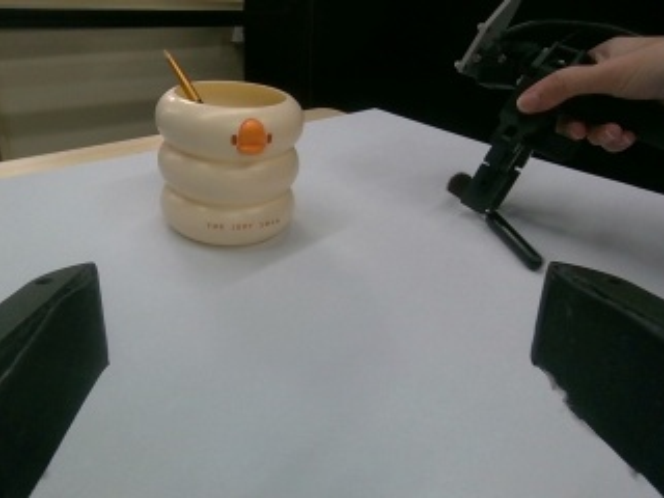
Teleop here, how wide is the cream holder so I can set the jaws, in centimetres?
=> 9.6 centimeters
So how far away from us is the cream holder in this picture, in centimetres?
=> 27.4 centimeters
